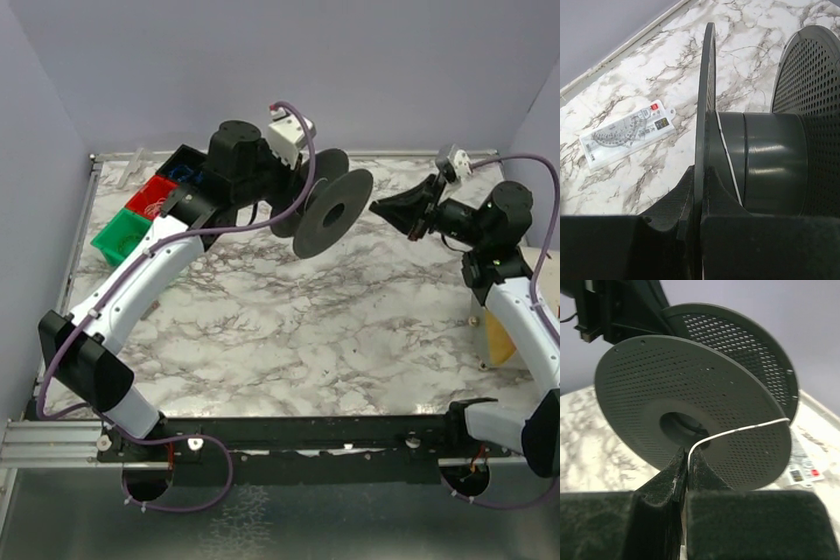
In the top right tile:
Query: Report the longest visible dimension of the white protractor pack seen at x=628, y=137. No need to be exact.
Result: 19 cm
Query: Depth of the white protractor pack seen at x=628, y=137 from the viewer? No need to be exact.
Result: 50 cm
